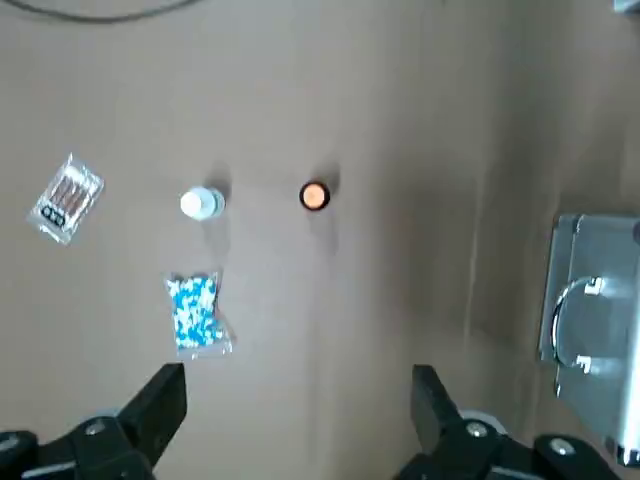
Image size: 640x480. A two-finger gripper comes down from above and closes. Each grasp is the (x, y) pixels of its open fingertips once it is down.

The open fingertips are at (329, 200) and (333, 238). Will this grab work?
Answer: No

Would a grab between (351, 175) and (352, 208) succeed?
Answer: No

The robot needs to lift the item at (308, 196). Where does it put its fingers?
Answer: [[306, 216], [321, 180]]

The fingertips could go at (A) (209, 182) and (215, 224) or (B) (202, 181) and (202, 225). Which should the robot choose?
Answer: B

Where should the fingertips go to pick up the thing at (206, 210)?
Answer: [[194, 227], [202, 179]]

